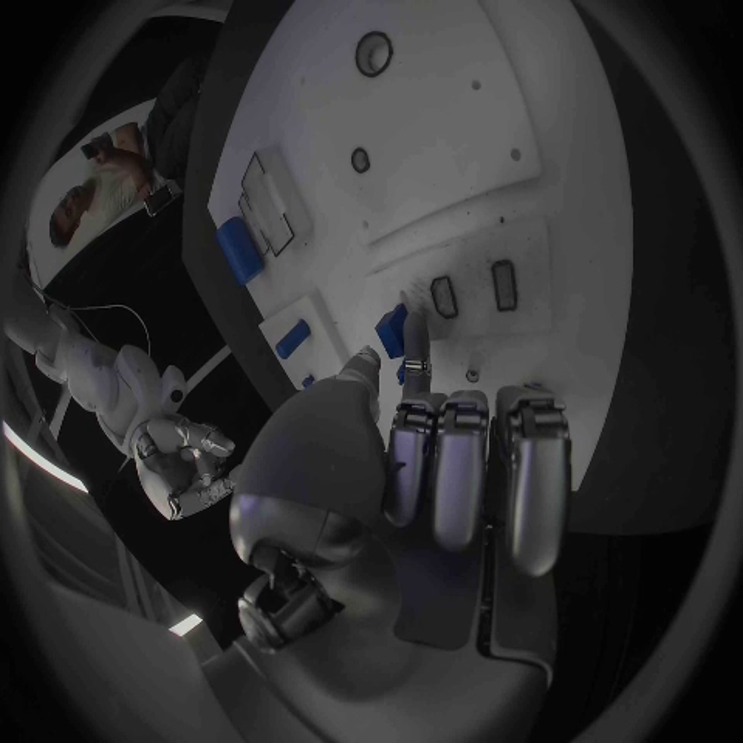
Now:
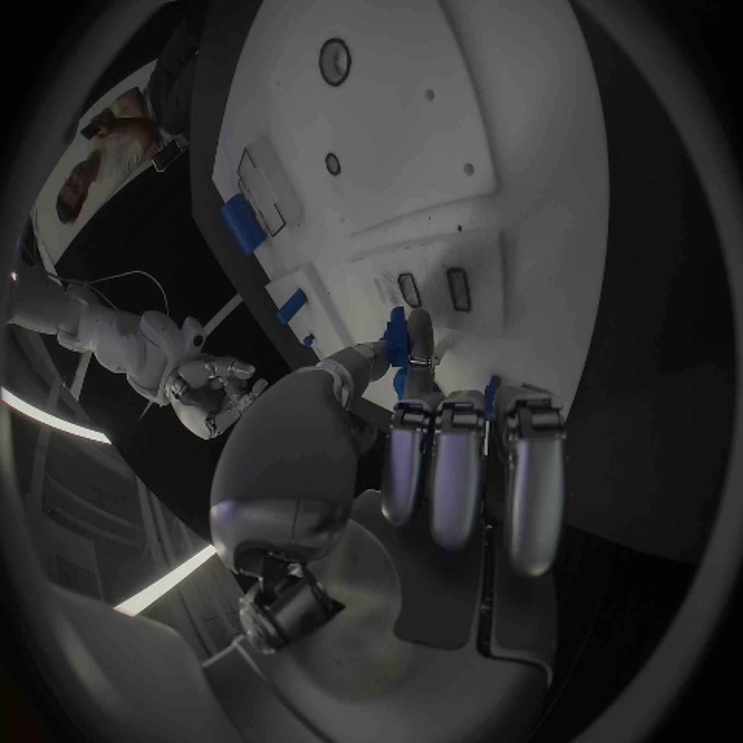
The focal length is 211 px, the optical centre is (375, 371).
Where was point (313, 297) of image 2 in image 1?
[318, 328]
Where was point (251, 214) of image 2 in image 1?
[250, 238]
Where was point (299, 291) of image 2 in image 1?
[301, 322]
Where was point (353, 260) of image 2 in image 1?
[375, 273]
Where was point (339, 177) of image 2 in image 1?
[367, 174]
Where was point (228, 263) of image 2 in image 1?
[217, 309]
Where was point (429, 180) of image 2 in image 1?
[474, 167]
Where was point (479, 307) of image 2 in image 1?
[525, 303]
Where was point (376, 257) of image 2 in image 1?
[406, 263]
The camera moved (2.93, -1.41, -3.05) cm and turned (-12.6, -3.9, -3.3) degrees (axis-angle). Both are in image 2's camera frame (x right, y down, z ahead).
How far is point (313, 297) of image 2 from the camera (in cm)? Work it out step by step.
In image 1: (318, 328)
Lens distortion: too large to triangulate
Depth ≈ 21.9 cm
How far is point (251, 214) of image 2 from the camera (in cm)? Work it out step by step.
In image 1: (250, 238)
Lens distortion: too large to triangulate
Depth ≈ 19.5 cm
